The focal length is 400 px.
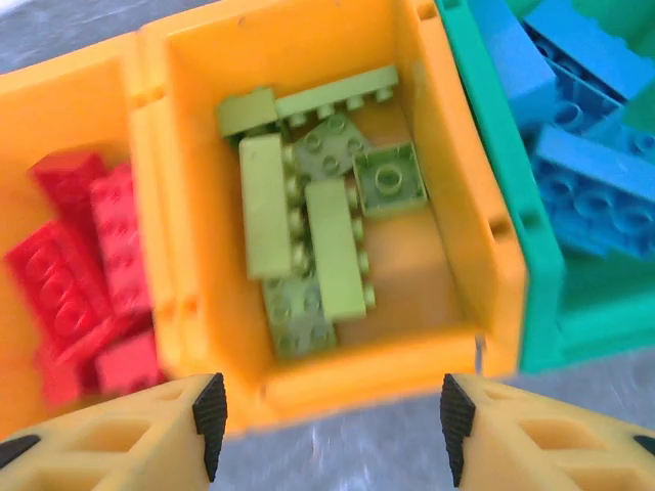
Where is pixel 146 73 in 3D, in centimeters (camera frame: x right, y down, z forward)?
(-7.7, -7.0, 16.5)

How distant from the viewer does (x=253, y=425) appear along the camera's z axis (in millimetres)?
173

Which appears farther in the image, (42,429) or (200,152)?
(200,152)

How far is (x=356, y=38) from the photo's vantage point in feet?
0.625

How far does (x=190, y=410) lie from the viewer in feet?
0.241

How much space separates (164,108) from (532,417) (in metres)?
0.161

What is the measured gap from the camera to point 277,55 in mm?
189

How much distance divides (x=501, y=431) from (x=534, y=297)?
82 mm

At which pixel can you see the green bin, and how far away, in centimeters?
(501,164), 13.6 centimeters

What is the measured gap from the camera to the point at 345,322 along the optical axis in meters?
0.209

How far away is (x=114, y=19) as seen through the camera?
27.3cm

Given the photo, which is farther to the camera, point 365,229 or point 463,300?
point 365,229

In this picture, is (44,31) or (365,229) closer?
(365,229)

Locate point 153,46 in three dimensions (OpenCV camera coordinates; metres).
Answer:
(-0.075, -0.082, 0.167)

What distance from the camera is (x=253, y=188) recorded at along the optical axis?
0.181m

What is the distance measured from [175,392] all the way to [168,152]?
10.6 cm

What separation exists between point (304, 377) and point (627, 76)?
0.196 meters

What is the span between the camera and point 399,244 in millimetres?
212
